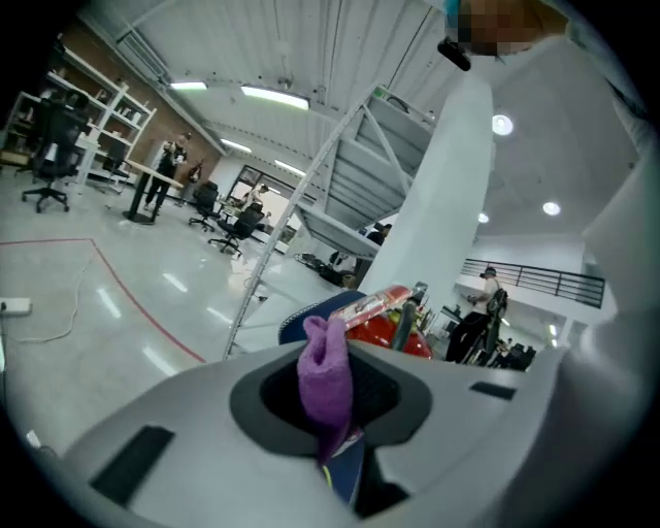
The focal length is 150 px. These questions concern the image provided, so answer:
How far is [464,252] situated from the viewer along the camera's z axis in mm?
461

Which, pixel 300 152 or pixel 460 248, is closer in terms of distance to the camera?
pixel 460 248

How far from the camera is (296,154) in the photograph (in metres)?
3.733

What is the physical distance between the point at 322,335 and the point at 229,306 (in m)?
1.627

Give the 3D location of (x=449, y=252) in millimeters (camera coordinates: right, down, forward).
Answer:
(419, -41, 459)

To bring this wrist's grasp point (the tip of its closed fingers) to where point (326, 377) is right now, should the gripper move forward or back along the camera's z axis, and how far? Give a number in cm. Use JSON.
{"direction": "back", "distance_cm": 3.9}

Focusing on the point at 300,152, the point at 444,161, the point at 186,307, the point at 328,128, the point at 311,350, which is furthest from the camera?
the point at 300,152

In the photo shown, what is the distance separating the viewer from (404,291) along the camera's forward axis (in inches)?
7.65

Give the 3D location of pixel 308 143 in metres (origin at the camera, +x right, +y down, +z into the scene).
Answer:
(-0.453, -2.814, 3.093)

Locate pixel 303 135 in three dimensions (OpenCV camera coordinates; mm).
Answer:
(-541, -2836, 2835)

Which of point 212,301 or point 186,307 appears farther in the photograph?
point 212,301

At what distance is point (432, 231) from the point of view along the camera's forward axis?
0.454 meters

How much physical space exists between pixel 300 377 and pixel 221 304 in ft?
5.339

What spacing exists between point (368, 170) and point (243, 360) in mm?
1037

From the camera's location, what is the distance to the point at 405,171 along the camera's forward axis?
3.860ft

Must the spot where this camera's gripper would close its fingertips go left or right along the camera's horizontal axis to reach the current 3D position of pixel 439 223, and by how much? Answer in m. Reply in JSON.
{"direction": "right", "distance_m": 0.370}

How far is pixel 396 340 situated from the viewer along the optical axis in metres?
0.137

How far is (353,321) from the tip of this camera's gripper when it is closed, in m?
0.082

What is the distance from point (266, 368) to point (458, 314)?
112.55 inches

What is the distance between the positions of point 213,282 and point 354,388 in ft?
6.676

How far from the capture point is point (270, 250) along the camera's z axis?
65.6 cm

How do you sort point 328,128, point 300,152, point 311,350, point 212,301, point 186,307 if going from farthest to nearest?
point 300,152 → point 328,128 → point 212,301 → point 186,307 → point 311,350

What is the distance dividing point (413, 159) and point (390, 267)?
108.2 centimetres

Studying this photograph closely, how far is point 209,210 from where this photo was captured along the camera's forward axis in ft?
9.933

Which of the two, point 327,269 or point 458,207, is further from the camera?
point 327,269

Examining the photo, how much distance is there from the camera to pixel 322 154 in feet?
2.024

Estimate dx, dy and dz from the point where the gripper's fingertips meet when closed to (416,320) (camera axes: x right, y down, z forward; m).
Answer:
(0.111, 0.023, 0.078)
